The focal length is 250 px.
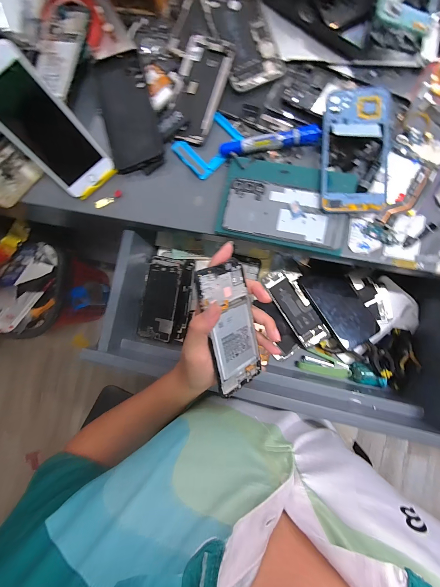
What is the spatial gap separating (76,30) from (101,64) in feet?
0.181

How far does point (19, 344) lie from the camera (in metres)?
1.086

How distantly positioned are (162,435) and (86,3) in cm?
60.3

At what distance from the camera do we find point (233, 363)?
12.06 inches

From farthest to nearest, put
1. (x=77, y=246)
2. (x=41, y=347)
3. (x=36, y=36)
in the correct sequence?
(x=41, y=347) → (x=77, y=246) → (x=36, y=36)

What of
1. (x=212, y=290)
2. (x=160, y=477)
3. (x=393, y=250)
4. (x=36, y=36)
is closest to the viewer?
(x=160, y=477)

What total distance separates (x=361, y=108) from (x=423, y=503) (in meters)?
1.270

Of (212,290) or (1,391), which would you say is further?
(1,391)

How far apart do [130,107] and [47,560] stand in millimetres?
486

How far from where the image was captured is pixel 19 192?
389 mm

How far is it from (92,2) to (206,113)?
24.2 centimetres

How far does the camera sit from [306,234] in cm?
32.7

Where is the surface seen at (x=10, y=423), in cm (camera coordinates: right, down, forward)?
(-92.2, 57.1, 111.9)

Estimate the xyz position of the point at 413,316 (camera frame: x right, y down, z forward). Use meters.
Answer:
(0.338, 0.041, 0.445)

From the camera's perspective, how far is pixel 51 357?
1111 millimetres

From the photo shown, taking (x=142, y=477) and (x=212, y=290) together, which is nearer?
(x=142, y=477)

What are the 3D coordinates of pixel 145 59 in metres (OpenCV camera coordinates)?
(-0.109, -0.338, 0.369)

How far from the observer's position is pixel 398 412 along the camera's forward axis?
1.294ft

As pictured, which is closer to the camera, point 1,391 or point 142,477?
point 142,477

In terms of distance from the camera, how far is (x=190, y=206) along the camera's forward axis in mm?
365

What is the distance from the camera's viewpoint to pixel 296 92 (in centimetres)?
35.0

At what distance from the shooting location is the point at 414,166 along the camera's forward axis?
12.87 inches

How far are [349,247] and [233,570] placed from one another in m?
0.333
